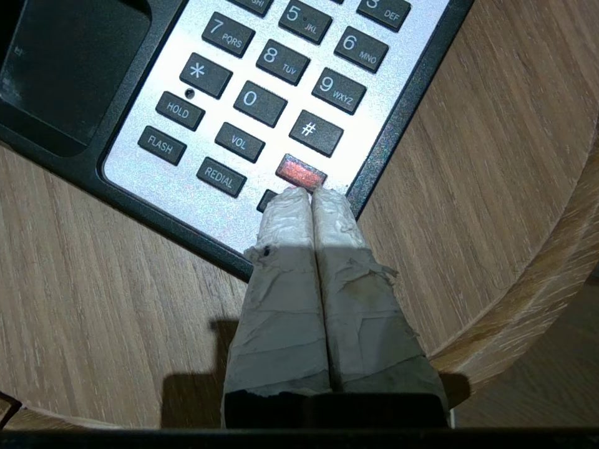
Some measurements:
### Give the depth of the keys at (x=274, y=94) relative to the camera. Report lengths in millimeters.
127 mm, roughly.

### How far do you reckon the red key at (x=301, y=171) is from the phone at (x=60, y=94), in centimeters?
I'd say 9.0 cm.

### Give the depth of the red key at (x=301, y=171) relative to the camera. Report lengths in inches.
Depth: 5.0 in.

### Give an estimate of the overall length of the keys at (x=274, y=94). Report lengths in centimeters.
1.5 cm or so.

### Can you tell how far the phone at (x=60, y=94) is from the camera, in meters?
Roughly 0.140 m.

